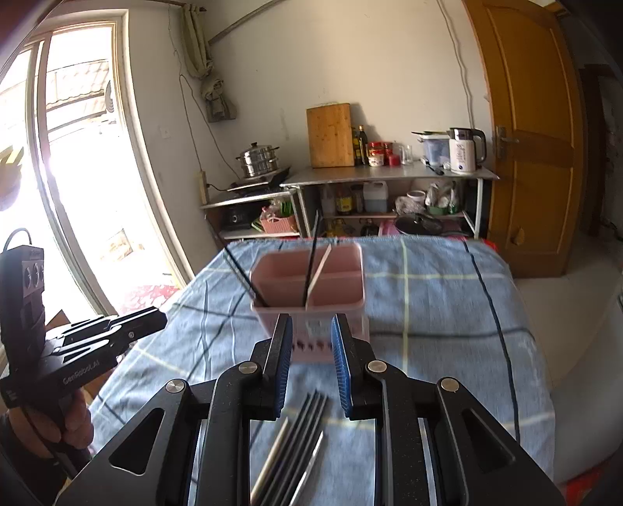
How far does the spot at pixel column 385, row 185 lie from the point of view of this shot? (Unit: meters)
The camera is 1.44 m from the spot at pixel column 385, row 185.
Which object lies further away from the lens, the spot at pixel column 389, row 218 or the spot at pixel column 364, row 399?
The spot at pixel column 389, row 218 is further away.
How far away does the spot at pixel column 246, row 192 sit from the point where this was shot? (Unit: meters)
Maybe 1.43 m.
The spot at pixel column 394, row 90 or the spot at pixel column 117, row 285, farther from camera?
I'd go with the spot at pixel column 117, row 285.
